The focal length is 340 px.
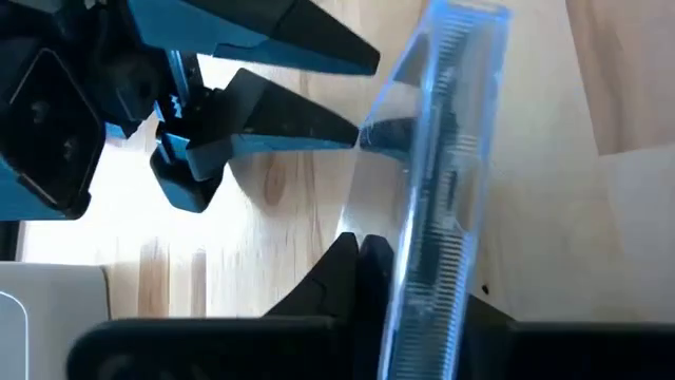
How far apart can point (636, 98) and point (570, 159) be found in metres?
0.028

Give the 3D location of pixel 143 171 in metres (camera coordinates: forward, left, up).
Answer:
(0.286, 0.165, 0.018)

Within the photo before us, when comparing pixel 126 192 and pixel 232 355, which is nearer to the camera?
pixel 232 355

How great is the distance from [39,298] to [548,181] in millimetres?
353

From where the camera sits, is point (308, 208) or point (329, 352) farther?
point (308, 208)

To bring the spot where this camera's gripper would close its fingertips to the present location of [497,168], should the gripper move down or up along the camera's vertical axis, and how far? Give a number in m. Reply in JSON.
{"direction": "up", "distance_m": 0.029}

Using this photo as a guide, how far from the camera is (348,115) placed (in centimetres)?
17.9

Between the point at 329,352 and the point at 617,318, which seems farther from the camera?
the point at 617,318

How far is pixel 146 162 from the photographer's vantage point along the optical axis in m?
0.285

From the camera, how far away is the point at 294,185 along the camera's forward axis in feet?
0.632

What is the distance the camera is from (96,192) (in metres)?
0.329

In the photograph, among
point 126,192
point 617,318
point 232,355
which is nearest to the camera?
point 232,355

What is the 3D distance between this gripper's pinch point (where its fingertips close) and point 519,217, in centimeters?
6.2

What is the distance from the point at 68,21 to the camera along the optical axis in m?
0.112

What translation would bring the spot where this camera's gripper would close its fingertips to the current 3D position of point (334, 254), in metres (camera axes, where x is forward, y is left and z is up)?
(-0.022, 0.011, 0.003)

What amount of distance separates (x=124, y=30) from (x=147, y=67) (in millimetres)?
15

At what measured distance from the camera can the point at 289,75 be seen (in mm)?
205

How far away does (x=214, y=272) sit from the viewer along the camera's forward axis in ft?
0.725

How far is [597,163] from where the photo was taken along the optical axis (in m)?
0.118

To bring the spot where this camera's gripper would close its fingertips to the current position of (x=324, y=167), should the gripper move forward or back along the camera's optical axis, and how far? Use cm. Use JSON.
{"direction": "forward", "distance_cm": 7.3}

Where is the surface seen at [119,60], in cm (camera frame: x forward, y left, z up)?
(12.8, 8.3, 5.0)

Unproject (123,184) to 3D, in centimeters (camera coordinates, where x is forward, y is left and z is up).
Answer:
(30.1, 19.2, 0.8)

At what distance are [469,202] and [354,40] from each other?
0.287 ft

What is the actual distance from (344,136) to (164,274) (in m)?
0.186

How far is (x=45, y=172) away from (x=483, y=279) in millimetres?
163

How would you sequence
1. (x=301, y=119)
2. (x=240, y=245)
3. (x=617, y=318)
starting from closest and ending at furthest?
(x=617, y=318) < (x=301, y=119) < (x=240, y=245)

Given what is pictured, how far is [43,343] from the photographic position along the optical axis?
0.831ft
